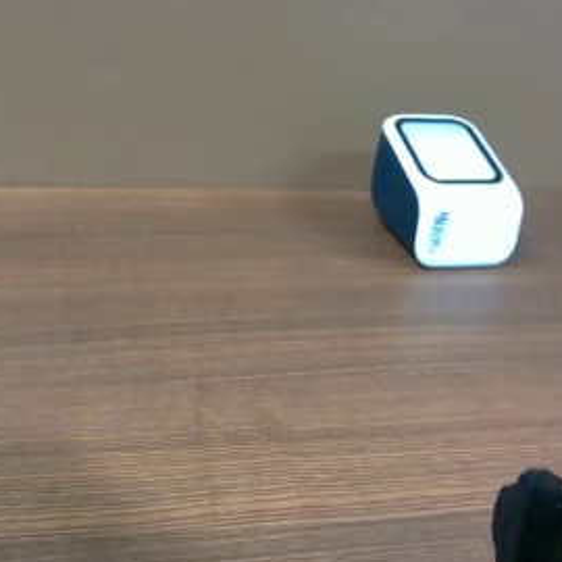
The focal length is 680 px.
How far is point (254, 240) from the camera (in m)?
0.552
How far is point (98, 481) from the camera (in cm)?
32.2
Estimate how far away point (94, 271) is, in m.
0.492
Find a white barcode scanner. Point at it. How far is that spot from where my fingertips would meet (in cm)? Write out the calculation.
Where the fingertips would meet: pixel (182, 507), depth ~ 9.5 cm
White barcode scanner: pixel (448, 205), depth ~ 50.9 cm
Ahead = object depth - fingertip depth = 50.9 - 9.5 = 41.4 cm
Right of the fingertips ~ 19.6 cm
Down from the fingertips ~ -8.1 cm
Straight-line distance = sqrt(ahead**2 + right**2 + down**2) = sqrt(41.4**2 + 19.6**2 + (-8.1)**2) = 46.5 cm
